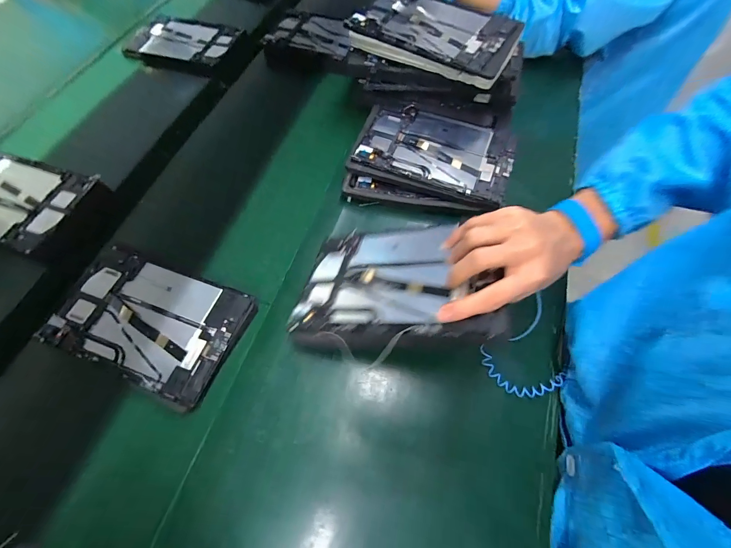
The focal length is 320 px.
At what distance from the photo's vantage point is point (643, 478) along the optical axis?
0.677 feet

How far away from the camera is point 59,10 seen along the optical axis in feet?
2.986

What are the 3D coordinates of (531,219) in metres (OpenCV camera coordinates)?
(0.157, -0.051, 0.301)

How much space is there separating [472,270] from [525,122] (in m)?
0.739

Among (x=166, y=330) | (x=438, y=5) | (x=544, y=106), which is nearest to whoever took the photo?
(x=166, y=330)

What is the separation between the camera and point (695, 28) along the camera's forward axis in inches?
24.13

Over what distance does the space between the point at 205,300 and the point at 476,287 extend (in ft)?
1.154

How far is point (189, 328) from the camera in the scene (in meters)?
0.418

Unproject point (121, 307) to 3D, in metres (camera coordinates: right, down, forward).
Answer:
(-0.326, 0.044, 0.424)

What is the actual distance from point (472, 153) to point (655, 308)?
0.336 metres

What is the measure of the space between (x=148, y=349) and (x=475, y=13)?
0.695 meters

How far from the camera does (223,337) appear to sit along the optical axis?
41.0cm

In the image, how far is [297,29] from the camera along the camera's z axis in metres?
0.702

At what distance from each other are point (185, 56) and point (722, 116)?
89.5 centimetres

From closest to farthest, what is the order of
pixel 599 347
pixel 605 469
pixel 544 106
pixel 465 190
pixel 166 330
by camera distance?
pixel 605 469 < pixel 599 347 < pixel 166 330 < pixel 465 190 < pixel 544 106

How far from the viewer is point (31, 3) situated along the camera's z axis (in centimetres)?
87.4

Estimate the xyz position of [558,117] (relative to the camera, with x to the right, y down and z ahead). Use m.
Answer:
(0.489, -0.396, 0.806)

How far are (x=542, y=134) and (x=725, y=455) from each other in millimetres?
864

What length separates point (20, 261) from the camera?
0.504 metres

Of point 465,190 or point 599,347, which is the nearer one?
point 599,347

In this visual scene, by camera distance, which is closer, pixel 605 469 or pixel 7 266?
pixel 605 469

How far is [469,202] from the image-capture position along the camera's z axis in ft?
1.579

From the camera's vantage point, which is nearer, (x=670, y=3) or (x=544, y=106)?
(x=670, y=3)
